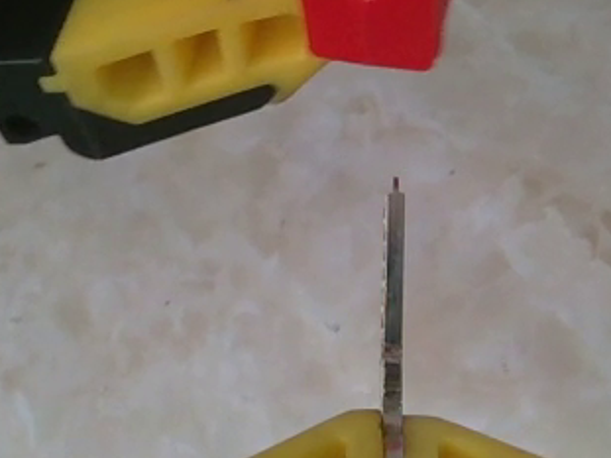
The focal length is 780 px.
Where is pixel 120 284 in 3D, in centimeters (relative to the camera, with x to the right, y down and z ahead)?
(-8.5, 2.5, 37.4)

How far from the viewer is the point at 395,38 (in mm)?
108

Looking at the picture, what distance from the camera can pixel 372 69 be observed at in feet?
1.24

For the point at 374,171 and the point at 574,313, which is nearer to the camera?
the point at 574,313

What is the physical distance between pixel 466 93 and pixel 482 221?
0.220ft

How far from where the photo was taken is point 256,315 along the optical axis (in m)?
0.34

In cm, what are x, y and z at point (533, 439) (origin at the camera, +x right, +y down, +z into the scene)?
(8.2, 7.5, 27.6)

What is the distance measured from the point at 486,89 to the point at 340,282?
11.1cm

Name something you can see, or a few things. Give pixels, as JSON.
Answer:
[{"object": "thin flat metal key", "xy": [391, 284]}]

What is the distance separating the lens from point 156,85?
0.438ft

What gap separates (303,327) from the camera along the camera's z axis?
0.33m

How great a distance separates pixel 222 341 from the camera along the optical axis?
0.34 metres

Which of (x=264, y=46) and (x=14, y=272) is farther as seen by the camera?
(x=14, y=272)

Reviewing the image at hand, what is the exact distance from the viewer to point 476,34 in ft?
1.20

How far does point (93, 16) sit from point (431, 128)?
242mm

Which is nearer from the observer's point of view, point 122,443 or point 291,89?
point 291,89

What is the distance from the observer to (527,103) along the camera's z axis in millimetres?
337

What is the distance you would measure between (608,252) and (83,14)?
0.23m
